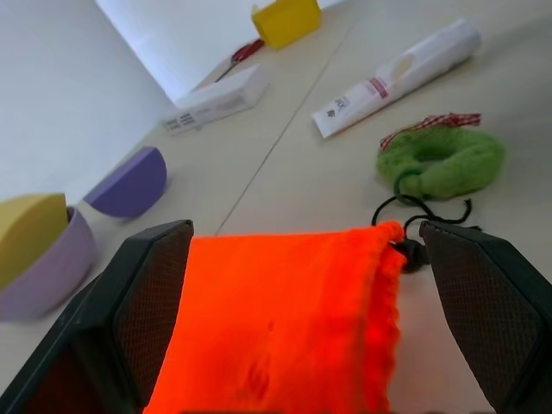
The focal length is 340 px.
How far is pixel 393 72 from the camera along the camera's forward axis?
1.005 ft

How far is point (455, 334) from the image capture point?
3.29 inches

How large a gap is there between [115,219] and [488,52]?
1.500 feet

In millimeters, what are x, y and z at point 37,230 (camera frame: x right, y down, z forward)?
(-252, 23, 353)

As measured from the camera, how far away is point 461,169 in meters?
0.186

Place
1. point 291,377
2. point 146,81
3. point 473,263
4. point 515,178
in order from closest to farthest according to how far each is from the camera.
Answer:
point 473,263
point 291,377
point 515,178
point 146,81

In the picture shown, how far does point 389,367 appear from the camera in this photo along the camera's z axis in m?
0.132

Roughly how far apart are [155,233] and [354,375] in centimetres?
8.6

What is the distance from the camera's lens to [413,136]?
0.221 m

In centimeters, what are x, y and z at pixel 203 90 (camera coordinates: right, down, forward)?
(-12.6, -20.4, 58.0)

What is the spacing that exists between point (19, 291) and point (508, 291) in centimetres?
38.6

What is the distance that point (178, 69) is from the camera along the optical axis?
0.974m

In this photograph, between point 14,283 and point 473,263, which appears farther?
point 14,283

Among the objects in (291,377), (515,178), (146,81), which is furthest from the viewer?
(146,81)

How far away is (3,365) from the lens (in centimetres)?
31.4

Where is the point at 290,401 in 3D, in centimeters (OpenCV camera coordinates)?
(0.5, 6.9, 12.1)

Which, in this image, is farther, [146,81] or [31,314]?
[146,81]

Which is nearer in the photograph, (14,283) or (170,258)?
(170,258)

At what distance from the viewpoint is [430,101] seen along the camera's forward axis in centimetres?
28.2

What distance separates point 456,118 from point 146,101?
0.892m

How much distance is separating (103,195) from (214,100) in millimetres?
217

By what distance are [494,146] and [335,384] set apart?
15.4 cm

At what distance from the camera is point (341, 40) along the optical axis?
0.526 meters
